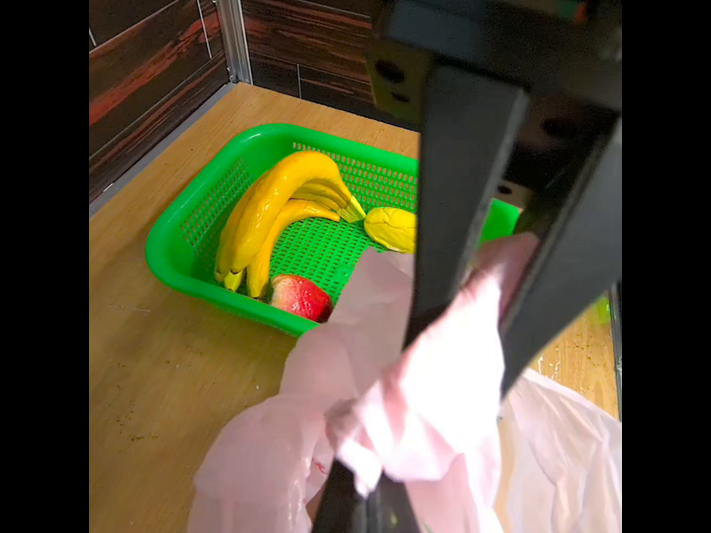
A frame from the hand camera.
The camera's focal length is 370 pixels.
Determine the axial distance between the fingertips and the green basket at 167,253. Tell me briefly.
268 millimeters more.
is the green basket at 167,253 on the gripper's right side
No
